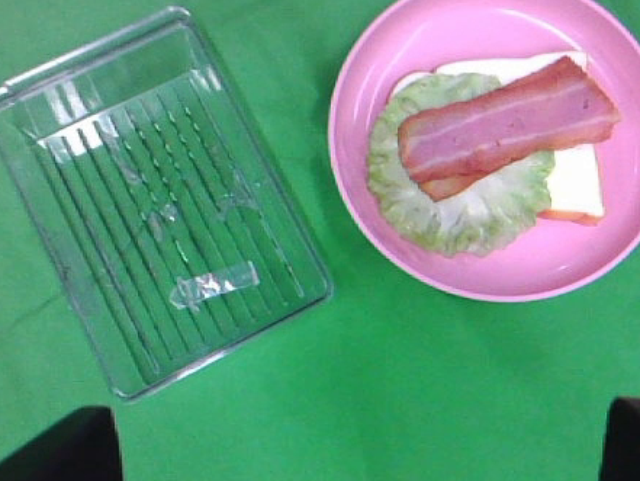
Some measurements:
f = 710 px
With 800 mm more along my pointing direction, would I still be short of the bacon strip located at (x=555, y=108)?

Nope.

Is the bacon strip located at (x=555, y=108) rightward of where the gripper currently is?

Yep.

